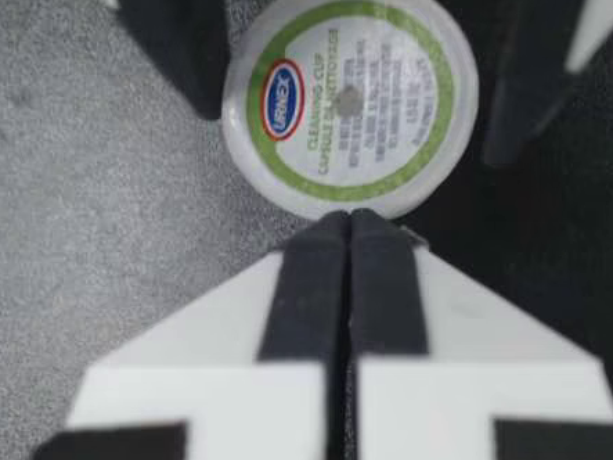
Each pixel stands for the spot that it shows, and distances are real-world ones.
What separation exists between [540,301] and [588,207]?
0.96 inches

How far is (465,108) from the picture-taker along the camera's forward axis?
0.167 metres

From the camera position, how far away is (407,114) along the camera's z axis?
16.9 cm

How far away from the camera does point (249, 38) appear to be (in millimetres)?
178

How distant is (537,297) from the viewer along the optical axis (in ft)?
0.644

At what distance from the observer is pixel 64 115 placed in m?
0.228

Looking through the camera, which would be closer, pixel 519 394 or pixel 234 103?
pixel 519 394

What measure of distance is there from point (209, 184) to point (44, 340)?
55 mm

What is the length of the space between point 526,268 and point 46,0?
0.143 m

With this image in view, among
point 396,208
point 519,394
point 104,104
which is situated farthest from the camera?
point 104,104

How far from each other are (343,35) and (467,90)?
1.06 inches

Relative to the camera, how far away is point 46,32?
234mm

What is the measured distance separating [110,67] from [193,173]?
0.037 meters

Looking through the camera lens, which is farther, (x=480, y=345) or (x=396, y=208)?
(x=396, y=208)

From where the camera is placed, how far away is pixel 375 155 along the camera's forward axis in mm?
169

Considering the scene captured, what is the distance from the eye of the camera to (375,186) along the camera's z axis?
0.549 feet

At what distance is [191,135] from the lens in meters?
0.220

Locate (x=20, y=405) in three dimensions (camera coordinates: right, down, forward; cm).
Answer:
(-6.9, 4.2, 21.4)

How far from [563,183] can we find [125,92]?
0.111 m

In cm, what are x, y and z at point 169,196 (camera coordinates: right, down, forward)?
(-3.4, -0.8, 21.8)

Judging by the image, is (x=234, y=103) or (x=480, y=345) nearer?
(x=480, y=345)

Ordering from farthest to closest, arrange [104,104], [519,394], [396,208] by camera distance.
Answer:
[104,104] → [396,208] → [519,394]

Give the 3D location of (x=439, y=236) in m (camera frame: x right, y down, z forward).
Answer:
(0.031, 0.001, 0.203)
